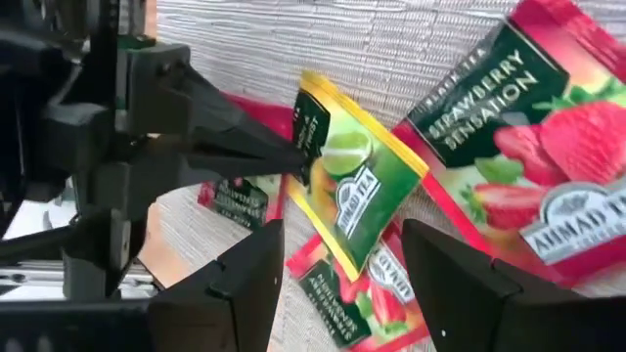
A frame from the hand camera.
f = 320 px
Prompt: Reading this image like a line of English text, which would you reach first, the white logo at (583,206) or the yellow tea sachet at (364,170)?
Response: The yellow tea sachet

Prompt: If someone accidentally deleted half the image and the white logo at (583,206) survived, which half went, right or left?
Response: Left

